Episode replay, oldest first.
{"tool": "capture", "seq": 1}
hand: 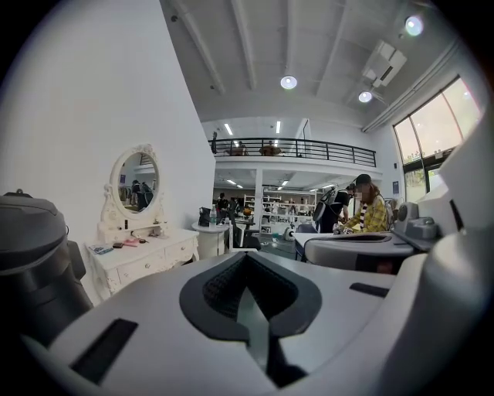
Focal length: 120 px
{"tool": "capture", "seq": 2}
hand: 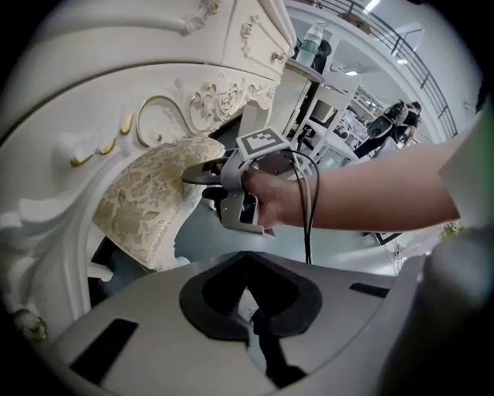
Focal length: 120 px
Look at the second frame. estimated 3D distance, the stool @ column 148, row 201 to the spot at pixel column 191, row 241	43cm
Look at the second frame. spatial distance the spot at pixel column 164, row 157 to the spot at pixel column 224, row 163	17cm
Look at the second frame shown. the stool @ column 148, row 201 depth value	17cm
